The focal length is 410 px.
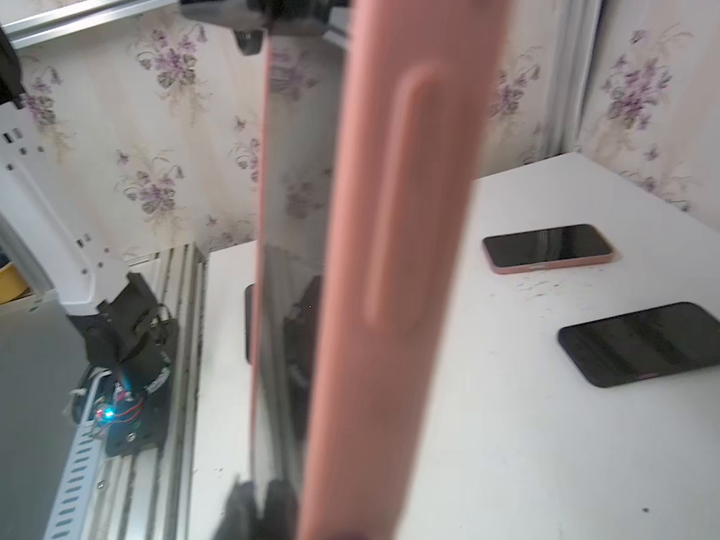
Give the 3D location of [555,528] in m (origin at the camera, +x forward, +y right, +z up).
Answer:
(0.358, 0.153, -0.195)

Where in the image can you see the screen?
[284, 223]

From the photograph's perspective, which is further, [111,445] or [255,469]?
[111,445]

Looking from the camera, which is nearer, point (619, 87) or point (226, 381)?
point (226, 381)

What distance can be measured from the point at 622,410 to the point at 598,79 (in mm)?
587

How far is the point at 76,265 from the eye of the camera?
35.7cm

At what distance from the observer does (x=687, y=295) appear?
1.753 ft

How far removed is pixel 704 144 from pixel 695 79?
0.278 feet

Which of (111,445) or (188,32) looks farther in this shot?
(188,32)

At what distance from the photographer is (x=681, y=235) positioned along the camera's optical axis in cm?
61.3

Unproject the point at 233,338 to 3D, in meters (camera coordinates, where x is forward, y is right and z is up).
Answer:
(0.552, -0.180, -0.091)

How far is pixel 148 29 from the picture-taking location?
56.7cm

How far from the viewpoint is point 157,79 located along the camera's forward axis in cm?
60.4

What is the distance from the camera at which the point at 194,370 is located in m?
0.52

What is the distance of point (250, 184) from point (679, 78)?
66.7cm

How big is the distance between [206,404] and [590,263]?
0.52 metres

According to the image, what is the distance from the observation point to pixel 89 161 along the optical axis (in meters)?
0.63

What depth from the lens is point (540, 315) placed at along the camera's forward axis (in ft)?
1.74
